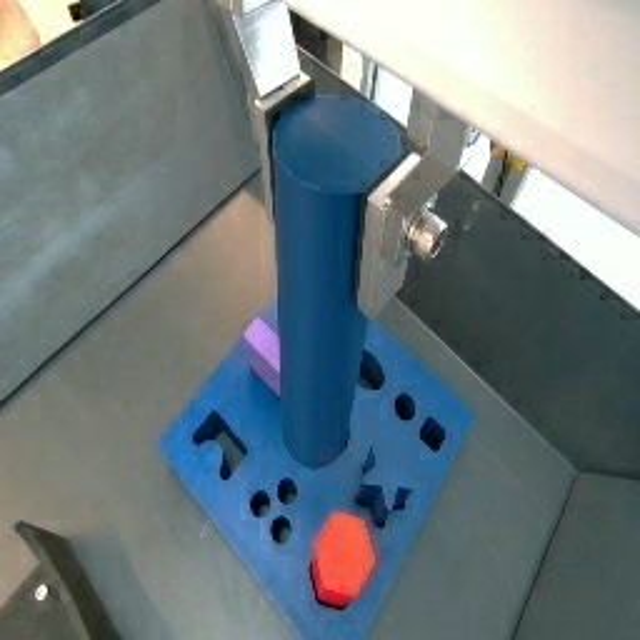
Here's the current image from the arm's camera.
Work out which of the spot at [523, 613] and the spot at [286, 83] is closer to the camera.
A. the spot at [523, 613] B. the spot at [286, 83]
B

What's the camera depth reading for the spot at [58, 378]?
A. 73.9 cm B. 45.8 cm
B

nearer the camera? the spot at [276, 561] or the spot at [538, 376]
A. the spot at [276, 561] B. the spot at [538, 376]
A

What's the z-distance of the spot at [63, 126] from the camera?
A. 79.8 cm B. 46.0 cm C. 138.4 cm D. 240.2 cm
B

